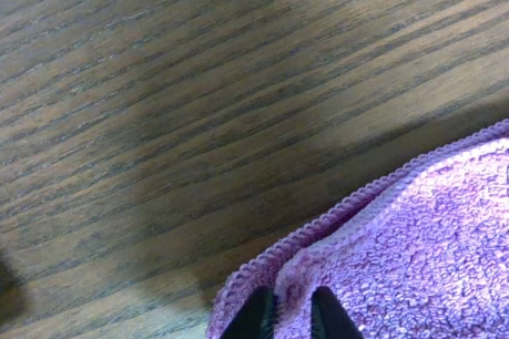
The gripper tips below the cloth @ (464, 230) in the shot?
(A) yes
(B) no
(A)
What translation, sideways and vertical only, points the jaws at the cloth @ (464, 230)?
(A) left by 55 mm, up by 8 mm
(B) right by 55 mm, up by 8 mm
(B)
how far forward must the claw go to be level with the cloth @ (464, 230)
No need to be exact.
22 mm
